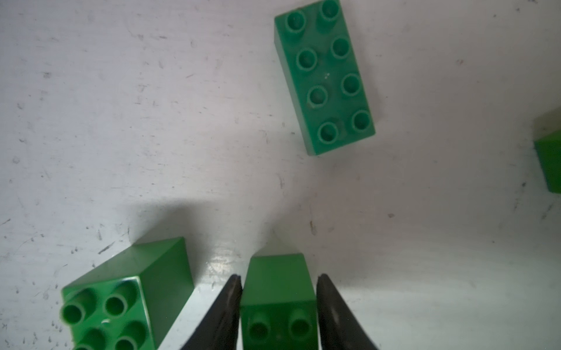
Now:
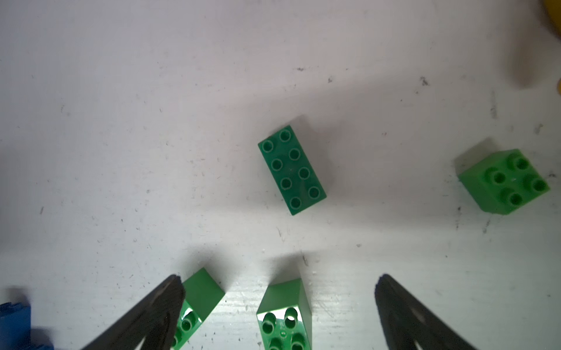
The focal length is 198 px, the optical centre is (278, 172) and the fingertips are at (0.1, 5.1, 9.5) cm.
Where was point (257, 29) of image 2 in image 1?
out of view
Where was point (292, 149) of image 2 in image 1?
[338, 38]
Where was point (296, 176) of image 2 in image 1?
[337, 87]
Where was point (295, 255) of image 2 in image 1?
[299, 219]
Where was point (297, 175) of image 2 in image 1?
[338, 86]
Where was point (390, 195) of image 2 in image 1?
[449, 151]
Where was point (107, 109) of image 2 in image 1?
out of view
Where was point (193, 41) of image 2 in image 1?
out of view
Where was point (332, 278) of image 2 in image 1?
[347, 257]
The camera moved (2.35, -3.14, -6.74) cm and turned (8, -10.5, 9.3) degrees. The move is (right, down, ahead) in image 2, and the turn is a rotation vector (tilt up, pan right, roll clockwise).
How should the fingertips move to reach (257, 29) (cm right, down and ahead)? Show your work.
In image 1: out of view, so can't triangulate
Depth by eye ≈ 19.3 cm
Right of the camera ≈ -2.1 cm
Down from the camera ≈ -13.1 cm
From the fingertips = (right, down, depth) − fingertips = (-2.1, -13.1, 19.3) − (0.1, 5.1, 9.5) = (-2.2, -18.2, 9.8) cm
Between the fingers? no
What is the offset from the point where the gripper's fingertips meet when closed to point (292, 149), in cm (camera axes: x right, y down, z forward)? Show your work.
In image 1: (338, 38)
Lens distortion: small
With the camera's turn undone = (338, 38) rotated by (-8, 10.5, -9.3) degrees = (353, 58)
Shift in y = 58 − 149 = -91 px
Pixels from centre = 58 − 172 = -114 px
Depth = (focal length × move down − pixels from centre × move ahead) / shift = (198 × (-3.14) − (-114) × (-6.74)) / (-91) = (-621.72 − 768.36) / (-91) = -1390.08 / (-91) = 15.3 cm
Right of the camera = (x − centre x) × depth / focal length = (292 − 278) × 15.3 / 198 = 1.1 cm
Down from the camera = (y − centre y) × depth / focal length = (149 − 172) × 15.3 / 198 = -1.8 cm
From the fingertips = (right, down, depth) − fingertips = (1.1, -1.8, 15.3) − (0.1, 5.1, 9.5) = (1.0, -6.9, 5.8) cm
Between the fingers? no
